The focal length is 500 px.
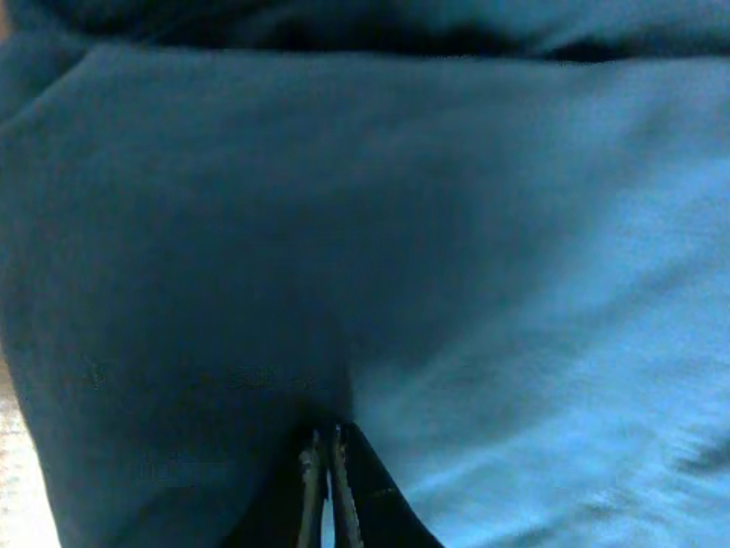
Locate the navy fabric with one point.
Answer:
(219, 229)

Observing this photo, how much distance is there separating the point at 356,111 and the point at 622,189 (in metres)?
0.083

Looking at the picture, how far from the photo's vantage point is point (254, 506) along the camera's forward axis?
0.063m

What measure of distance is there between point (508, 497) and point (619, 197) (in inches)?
3.63

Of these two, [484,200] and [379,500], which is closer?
[379,500]

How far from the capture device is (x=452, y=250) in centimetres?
12.8

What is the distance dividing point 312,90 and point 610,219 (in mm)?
93

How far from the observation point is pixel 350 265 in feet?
0.386

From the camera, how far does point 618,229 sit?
14.6 cm

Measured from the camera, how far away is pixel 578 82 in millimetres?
133

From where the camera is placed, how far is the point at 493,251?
133mm

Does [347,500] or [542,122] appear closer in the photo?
[347,500]

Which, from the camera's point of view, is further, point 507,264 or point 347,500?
point 507,264

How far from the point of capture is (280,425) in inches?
4.33

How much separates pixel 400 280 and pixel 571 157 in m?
0.058

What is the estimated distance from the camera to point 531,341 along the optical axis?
0.142 meters

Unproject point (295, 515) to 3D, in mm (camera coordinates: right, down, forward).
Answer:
(-10, 33, 66)

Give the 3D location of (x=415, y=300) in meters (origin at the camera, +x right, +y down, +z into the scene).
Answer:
(0.013, 0.007, 0.126)
